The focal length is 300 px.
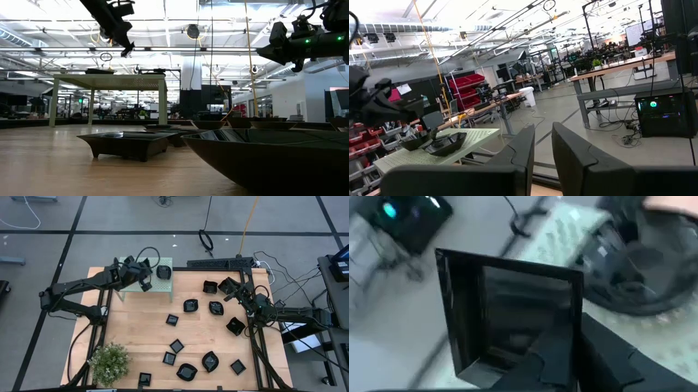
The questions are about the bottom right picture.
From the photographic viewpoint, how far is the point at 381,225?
2066 mm

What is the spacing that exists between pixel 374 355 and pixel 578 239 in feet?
6.933

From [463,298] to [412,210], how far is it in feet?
7.431

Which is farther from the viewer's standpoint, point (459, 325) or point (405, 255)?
point (405, 255)

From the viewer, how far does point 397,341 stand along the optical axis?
6.536ft

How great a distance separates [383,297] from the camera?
7.612 feet

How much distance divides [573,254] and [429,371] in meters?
1.636

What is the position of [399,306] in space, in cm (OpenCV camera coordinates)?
(-87.0, 8.3, 215.9)

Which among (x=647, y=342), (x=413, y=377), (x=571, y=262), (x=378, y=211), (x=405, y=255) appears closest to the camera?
(x=647, y=342)

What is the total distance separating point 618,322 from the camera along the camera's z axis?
0.209 meters

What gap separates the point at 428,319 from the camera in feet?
6.316

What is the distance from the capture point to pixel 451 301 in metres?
0.121

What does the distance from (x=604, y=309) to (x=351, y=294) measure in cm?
283.5

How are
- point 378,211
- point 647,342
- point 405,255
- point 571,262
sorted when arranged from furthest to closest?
point 405,255 > point 378,211 > point 571,262 > point 647,342

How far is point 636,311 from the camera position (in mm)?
185

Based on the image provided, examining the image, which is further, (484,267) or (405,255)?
(405,255)

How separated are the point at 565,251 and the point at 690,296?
113 mm

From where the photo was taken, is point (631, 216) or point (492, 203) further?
point (492, 203)

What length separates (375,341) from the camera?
6.955 ft

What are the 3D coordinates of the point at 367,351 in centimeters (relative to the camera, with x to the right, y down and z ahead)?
(-105.8, 38.6, 211.4)

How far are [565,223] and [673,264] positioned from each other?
0.118 m

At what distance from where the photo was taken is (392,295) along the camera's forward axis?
7.455 feet

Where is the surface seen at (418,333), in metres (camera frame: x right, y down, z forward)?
(-0.653, 0.244, 1.914)
